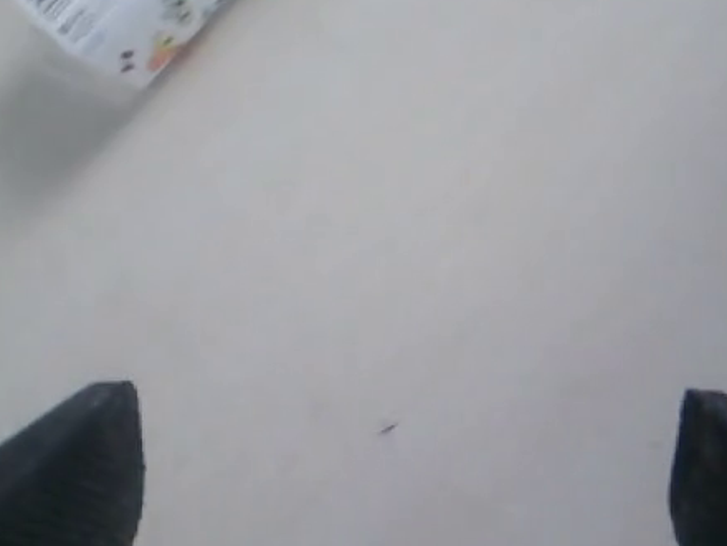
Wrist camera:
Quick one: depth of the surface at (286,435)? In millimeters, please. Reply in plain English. The surface at (286,435) appears at a camera distance of 349 millimeters.
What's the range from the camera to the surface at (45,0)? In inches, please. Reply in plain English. The surface at (45,0) sits 12.3 inches from the camera.
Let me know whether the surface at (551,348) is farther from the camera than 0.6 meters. No.
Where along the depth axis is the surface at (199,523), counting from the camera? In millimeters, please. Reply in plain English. The surface at (199,523) sits 362 millimeters from the camera.
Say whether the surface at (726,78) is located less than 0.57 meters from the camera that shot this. Yes.
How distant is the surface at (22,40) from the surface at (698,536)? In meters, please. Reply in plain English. Straight-line distance, the surface at (698,536) to the surface at (22,40): 0.380 meters.
